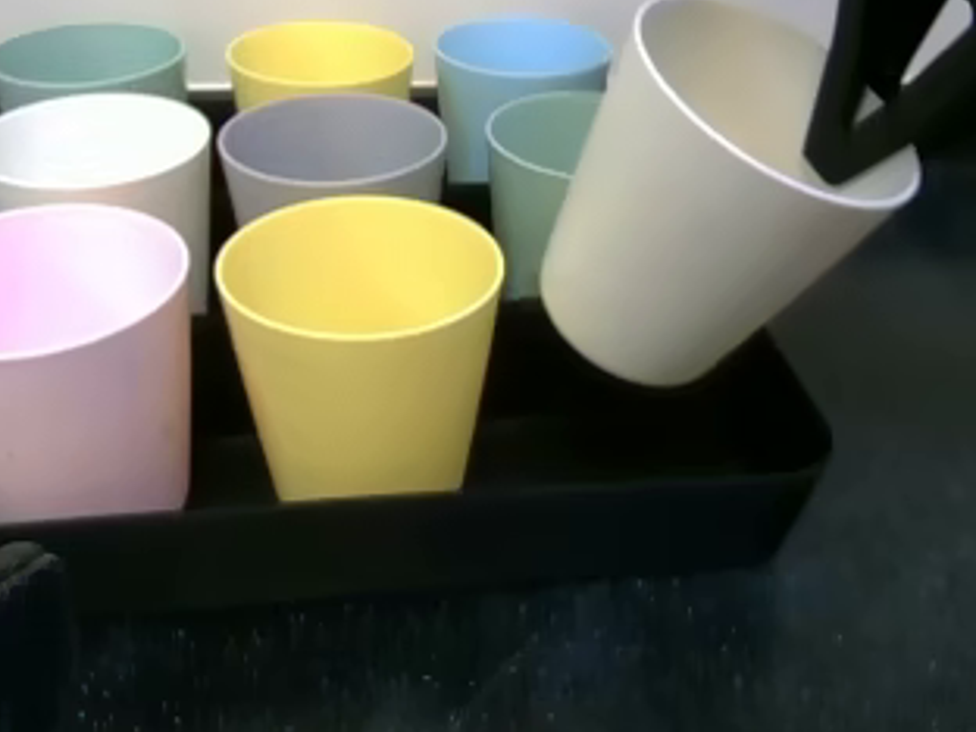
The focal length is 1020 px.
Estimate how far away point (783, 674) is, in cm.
26.8
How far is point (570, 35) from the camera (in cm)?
43.9
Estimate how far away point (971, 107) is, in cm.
20.7
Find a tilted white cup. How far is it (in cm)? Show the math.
Position in the image: (683, 220)
Opposite edges: (608, 91), (789, 303)
Size in pixels = √((789 − 608)² + (303 − 91)²) = 279 px
Physical size ≈ 6.2 cm
Distance from the camera = focal length × physical size ÷ size in pixels = 1020 × 6.2 ÷ 279 = 22.7 cm
